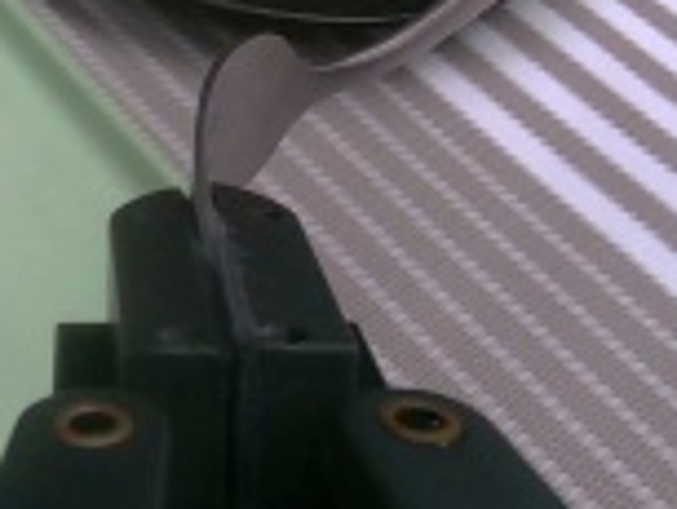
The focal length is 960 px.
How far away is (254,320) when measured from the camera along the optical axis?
0.087m

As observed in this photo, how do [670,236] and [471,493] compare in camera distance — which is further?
[670,236]

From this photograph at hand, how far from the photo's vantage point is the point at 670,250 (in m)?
0.273

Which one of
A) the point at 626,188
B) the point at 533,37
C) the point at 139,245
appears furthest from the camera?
the point at 533,37

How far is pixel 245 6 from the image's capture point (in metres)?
0.252

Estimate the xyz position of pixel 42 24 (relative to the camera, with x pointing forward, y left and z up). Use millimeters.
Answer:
(242, 78, 61)

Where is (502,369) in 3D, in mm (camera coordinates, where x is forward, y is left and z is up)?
(239, -36, -26)

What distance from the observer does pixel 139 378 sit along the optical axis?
8.1 centimetres

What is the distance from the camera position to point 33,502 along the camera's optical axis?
63 millimetres

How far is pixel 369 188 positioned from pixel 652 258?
74mm

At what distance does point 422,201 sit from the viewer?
261 millimetres

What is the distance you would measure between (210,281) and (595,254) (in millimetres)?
187

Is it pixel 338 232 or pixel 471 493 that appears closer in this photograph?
pixel 471 493

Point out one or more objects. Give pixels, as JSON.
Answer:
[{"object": "bent metal utensil", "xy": [254, 104]}]

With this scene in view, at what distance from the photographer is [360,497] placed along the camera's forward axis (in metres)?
0.073

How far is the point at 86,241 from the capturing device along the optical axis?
0.223 m

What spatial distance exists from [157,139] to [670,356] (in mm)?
135

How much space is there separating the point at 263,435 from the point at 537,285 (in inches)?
7.13
